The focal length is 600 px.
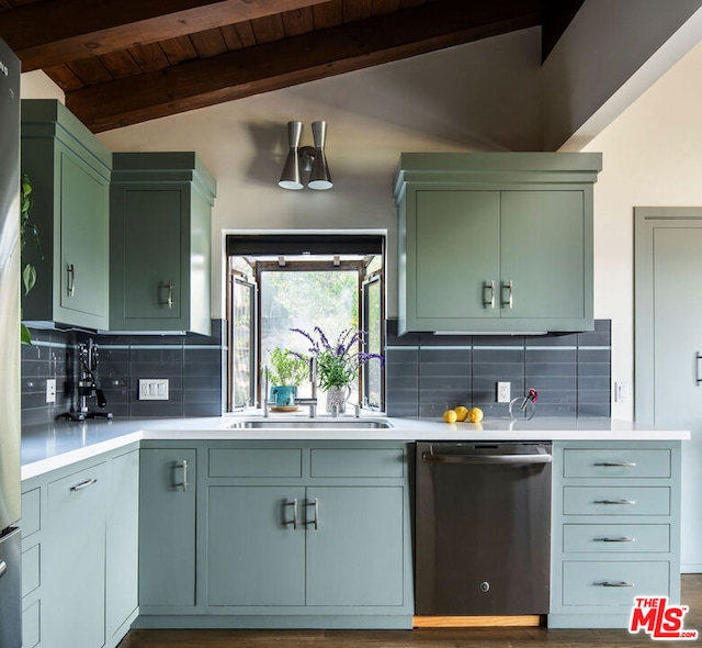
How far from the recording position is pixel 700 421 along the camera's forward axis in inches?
127

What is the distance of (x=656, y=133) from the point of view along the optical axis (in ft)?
10.7

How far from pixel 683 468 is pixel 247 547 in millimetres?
2327

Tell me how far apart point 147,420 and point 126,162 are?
4.16ft

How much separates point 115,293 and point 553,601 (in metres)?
2.41

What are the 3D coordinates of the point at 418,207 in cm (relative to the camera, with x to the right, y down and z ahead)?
(33, -56, 291)

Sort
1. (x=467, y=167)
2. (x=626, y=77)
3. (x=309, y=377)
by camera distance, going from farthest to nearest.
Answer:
(x=309, y=377) > (x=467, y=167) > (x=626, y=77)

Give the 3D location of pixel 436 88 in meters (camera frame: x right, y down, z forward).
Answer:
(0.47, -1.30, 3.33)

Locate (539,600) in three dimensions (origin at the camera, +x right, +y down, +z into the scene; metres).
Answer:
(0.80, 1.17, 2.56)

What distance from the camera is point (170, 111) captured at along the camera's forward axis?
3.25 metres

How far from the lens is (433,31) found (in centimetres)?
314

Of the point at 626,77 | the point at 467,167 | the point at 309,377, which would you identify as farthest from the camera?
the point at 309,377

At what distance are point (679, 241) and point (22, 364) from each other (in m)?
3.31

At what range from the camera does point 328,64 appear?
3148 mm

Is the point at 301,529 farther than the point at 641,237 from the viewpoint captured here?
No

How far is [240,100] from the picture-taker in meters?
3.31

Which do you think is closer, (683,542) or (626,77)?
(626,77)

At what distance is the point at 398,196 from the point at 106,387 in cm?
183

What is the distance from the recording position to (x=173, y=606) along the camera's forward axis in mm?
2568

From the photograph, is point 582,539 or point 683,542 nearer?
point 582,539

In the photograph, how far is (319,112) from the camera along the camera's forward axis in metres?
3.32

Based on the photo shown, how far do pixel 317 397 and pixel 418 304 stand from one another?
0.97 meters

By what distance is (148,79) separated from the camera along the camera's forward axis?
3.08m
